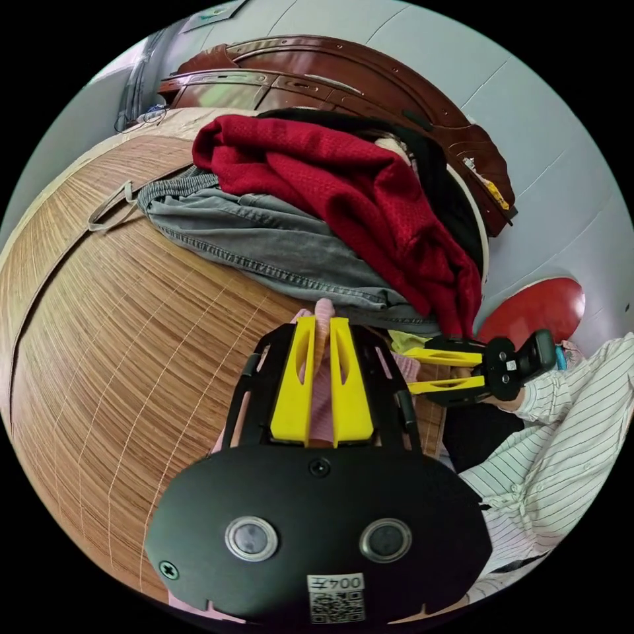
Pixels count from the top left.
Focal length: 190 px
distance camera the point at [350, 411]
6.9 centimetres

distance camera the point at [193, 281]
22.6 centimetres

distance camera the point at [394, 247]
22.7 centimetres

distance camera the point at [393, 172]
18.6 centimetres

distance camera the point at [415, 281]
25.7 centimetres

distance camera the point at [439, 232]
22.2 centimetres

